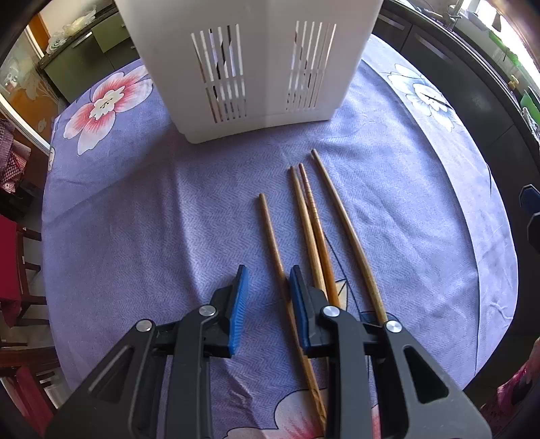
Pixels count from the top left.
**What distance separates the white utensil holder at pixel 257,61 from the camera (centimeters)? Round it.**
It's roughly 9 cm from the lens.

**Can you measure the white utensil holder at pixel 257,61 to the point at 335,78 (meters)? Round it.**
approx 0.06 m

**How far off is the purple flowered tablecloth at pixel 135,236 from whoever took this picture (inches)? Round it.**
I'd say 5 in.

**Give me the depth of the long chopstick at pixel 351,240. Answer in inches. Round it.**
The camera is 5 in from the long chopstick at pixel 351,240.

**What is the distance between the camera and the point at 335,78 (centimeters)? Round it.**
The point at 335,78 sits about 11 cm away.

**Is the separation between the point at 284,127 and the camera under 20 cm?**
Yes.

